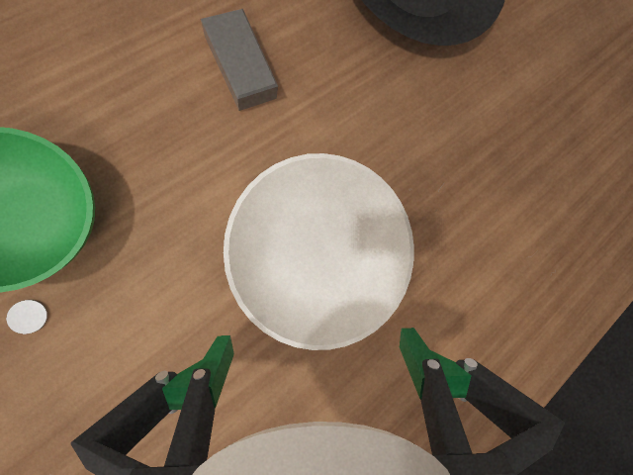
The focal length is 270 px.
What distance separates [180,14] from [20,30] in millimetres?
96

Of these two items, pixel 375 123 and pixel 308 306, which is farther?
pixel 375 123

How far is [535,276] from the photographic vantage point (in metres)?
0.248

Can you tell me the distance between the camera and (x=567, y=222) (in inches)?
10.21

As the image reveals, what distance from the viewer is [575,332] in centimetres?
25.4

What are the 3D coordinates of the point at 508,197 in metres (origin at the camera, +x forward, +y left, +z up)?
(0.246, -0.174, 0.036)

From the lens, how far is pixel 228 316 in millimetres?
188

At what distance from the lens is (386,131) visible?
22.2cm

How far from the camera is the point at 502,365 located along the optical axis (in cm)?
23.5

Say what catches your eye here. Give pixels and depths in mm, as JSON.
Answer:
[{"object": "bowl", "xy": [318, 251], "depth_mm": 200}, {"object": "block", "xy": [239, 58], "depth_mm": 181}, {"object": "coin", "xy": [28, 317], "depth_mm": 161}]

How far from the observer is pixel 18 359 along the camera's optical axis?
0.161 meters

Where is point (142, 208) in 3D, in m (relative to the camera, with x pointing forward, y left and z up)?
(0.180, 0.115, 0.019)

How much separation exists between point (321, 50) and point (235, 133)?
0.097 m

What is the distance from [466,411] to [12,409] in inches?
12.29

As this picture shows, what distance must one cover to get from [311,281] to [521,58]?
289 mm

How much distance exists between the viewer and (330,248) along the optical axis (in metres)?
0.202

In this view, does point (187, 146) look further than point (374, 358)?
No

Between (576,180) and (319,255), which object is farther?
(576,180)
